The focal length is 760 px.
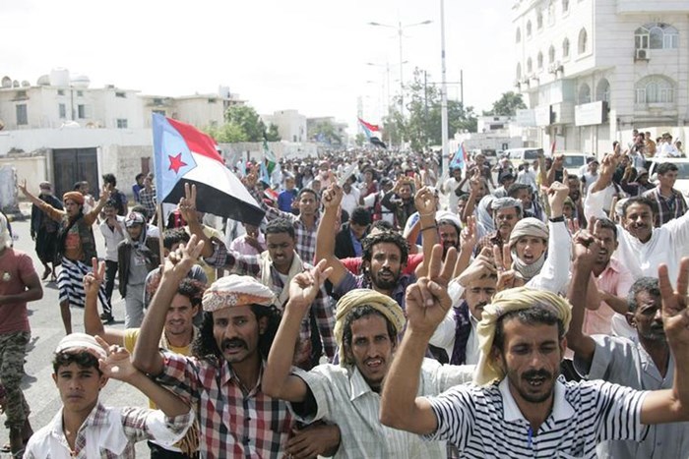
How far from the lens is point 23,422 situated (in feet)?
16.5

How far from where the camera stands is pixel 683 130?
3206cm

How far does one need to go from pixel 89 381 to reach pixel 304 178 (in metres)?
20.9

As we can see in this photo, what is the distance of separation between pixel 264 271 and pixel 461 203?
6324 millimetres

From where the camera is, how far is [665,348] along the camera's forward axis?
309 centimetres

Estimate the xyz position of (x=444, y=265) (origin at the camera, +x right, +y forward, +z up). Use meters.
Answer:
(0.34, 2.58, -0.12)

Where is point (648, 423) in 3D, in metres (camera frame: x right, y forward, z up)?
(0.99, 2.48, -0.63)

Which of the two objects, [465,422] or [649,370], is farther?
[649,370]

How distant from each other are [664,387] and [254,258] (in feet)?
10.0

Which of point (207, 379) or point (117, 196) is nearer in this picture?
point (207, 379)

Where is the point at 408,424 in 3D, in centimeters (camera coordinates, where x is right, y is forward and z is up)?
(20, 238, -61)

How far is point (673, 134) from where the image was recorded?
109ft

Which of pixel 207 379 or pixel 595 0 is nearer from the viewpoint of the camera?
pixel 207 379

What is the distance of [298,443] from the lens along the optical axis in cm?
284

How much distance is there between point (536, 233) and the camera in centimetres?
462

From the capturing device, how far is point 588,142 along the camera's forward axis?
4684 centimetres

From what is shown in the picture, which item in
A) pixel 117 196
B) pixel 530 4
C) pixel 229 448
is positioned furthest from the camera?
pixel 530 4

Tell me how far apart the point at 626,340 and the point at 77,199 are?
22.1ft

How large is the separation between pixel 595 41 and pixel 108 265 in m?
38.7

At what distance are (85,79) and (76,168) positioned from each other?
38.3 m

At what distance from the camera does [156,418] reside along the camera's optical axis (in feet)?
9.85

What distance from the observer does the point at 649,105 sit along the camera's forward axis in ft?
139

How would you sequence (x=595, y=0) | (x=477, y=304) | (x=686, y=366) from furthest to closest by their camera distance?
1. (x=595, y=0)
2. (x=477, y=304)
3. (x=686, y=366)
